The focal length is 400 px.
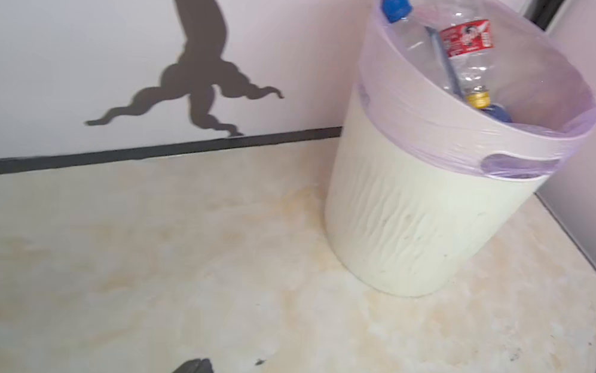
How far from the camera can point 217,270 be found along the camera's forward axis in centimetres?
51.7

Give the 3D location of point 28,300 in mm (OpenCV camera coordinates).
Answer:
(-247, 99, 470)

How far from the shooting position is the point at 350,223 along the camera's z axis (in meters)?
0.495

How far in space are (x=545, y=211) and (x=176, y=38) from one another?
0.676 m

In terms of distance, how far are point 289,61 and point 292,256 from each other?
0.278 m

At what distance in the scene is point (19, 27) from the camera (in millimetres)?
492

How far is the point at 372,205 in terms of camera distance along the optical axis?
449mm

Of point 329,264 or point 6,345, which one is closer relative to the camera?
point 6,345

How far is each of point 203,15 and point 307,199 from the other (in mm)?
265

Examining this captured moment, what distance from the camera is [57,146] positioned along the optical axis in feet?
1.965

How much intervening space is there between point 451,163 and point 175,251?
33.7 centimetres

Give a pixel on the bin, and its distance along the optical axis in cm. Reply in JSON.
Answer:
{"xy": [405, 217], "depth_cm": 42.7}

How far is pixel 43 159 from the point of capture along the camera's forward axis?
0.582 meters

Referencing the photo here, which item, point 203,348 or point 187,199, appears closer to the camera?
point 203,348

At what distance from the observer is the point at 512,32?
1.519 feet

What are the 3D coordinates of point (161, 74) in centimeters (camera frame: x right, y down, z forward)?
(-17.0, -13.9, 57.8)

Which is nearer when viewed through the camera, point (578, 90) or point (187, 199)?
point (578, 90)

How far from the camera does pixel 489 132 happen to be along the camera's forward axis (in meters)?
0.312
